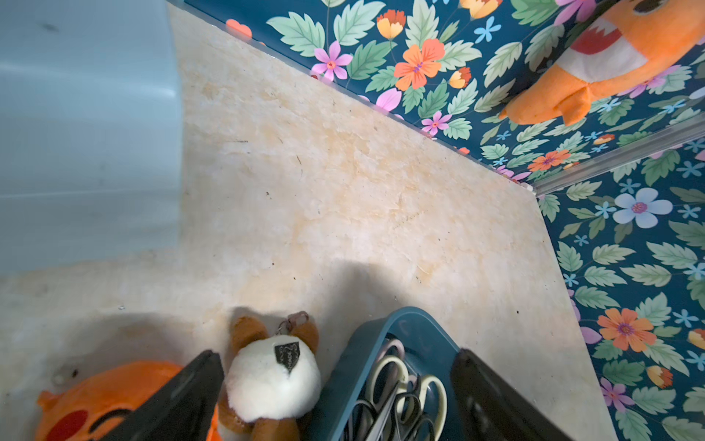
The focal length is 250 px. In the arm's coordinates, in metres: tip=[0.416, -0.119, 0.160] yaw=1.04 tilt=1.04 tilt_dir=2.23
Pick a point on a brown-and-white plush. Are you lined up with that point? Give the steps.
Brown-and-white plush: pixel (273, 376)
Spot straight below the gripper: (259, 357)
Error right in the picture ≈ 0.010 m
Error up in the picture ≈ -0.011 m
Picture right, in the arm's axes = (cos(yaw), sin(yaw)) = (cos(1.04), sin(1.04)) = (0.506, 0.862)
Picture up, in the arm's axes = (-sin(yaw), cos(yaw)) = (-0.862, 0.506)
Move = error right × picture right + error up × picture up = 0.010 × (0.506, 0.862) + (-0.011) × (-0.862, 0.506) = (0.015, 0.003) m
Goal = tip + move = (0.416, -0.119) + (0.015, 0.003) = (0.431, -0.116) m
Length of the move = √(0.015² + 0.003²) = 0.015 m
Lined up (within 0.02 m)? 0.015 < 0.02, so yes
